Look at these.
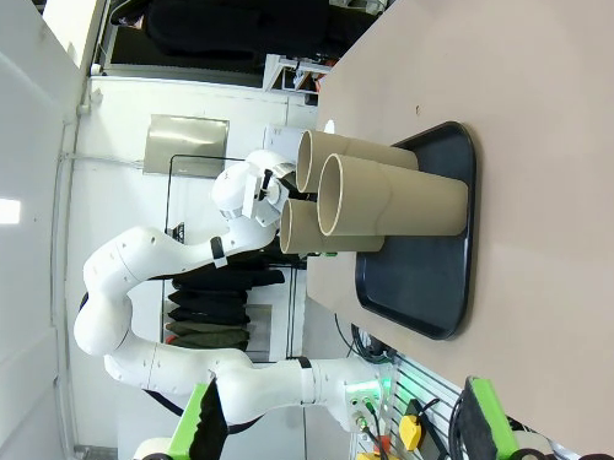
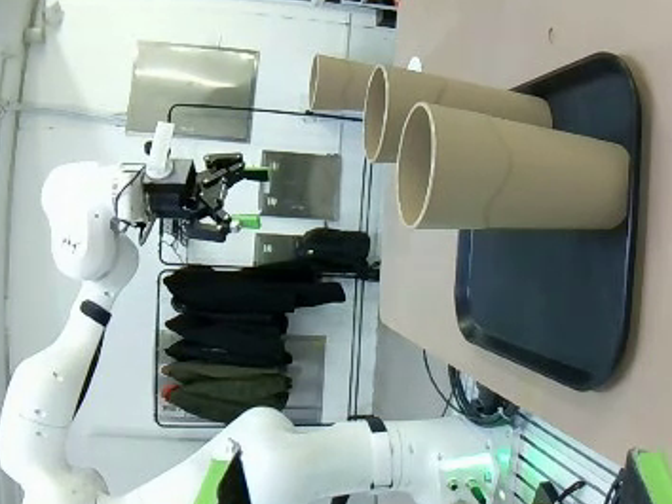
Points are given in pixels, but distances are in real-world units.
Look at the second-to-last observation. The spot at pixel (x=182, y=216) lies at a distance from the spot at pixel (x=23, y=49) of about 84.4 inches.
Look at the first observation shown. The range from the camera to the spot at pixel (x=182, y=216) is 163.3 inches.
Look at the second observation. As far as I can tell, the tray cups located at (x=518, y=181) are 17.2 inches from the camera.
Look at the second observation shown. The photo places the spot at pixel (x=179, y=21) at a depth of 166.6 inches.
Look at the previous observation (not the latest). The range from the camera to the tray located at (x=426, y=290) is 22.0 inches.
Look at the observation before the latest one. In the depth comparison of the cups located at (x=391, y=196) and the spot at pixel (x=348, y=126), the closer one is the cups located at (x=391, y=196).
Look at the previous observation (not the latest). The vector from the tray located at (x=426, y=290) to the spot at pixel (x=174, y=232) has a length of 149.4 inches.
